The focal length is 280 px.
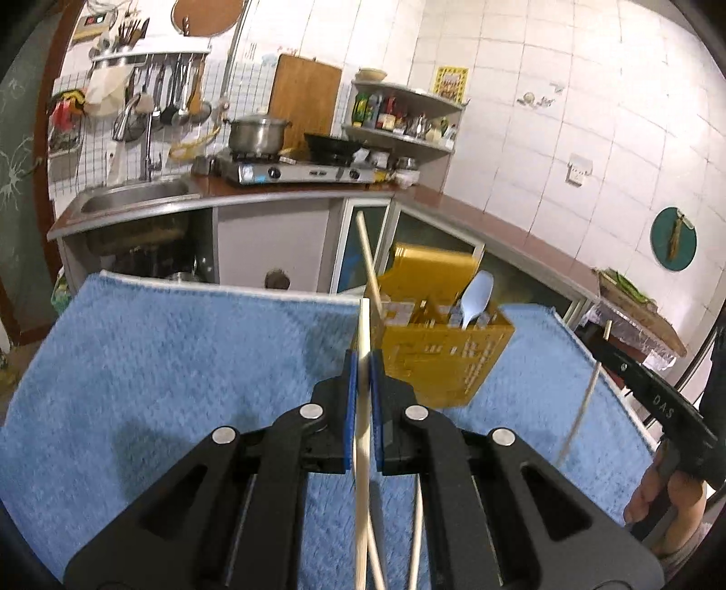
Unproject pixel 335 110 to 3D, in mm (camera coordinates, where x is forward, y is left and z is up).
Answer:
(1498, 169, 1126)

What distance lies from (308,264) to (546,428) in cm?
122.4

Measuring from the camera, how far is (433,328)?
232 mm

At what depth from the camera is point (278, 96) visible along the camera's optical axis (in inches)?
47.21

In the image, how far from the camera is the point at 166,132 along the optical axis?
903mm

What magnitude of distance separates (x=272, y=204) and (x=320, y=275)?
1.692ft

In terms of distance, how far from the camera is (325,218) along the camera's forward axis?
1.264m

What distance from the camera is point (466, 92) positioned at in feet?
4.708

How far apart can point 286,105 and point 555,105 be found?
1.546 meters

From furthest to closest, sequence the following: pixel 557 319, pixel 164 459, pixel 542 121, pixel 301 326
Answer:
pixel 542 121, pixel 557 319, pixel 301 326, pixel 164 459

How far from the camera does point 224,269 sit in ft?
3.298

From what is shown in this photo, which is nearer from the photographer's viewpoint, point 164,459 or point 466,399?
point 164,459

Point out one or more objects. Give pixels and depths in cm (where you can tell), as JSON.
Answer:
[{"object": "light blue spoon", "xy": [474, 294], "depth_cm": 31.2}, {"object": "blue towel", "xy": [181, 362], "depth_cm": 27.6}, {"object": "yellow slotted utensil holder", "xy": [436, 349], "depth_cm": 24.6}, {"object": "pale wooden chopstick", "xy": [361, 435]}, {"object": "sink", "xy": [132, 199], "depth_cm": 69.5}, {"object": "leaning chopstick", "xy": [368, 258]}]

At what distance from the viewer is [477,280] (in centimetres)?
30.8

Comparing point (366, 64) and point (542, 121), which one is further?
point (366, 64)

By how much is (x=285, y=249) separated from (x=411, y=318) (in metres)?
0.989

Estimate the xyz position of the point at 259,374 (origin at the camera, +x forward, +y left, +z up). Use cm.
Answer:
(29.9, 11.9, -9.8)

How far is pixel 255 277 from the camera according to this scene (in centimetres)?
115.7
